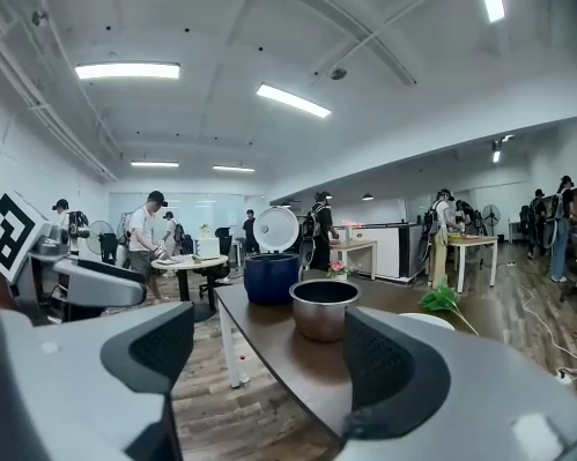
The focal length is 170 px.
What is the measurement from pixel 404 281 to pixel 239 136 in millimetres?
5101

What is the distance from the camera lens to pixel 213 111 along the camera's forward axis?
10.285 ft

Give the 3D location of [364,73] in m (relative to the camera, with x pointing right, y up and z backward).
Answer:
(1.371, 2.600, -2.231)

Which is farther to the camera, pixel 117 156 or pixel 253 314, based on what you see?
pixel 117 156

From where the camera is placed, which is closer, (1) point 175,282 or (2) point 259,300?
(2) point 259,300

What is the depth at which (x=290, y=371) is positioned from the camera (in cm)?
36.1

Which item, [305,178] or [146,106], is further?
[305,178]

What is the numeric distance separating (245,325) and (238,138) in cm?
505.2

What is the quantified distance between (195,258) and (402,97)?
4.046m

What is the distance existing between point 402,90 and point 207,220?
5894 millimetres

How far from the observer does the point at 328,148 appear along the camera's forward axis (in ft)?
12.854

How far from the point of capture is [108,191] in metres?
3.592

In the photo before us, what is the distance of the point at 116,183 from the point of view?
3.729m

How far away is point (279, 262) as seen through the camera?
2.459 ft

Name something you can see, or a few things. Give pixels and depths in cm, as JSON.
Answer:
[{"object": "pot", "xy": [324, 310], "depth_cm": 45.1}]

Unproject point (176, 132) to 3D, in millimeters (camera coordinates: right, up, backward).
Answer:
(-2869, 2571, -3588)

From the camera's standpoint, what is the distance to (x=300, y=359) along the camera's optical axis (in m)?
0.404

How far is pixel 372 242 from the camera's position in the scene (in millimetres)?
3068
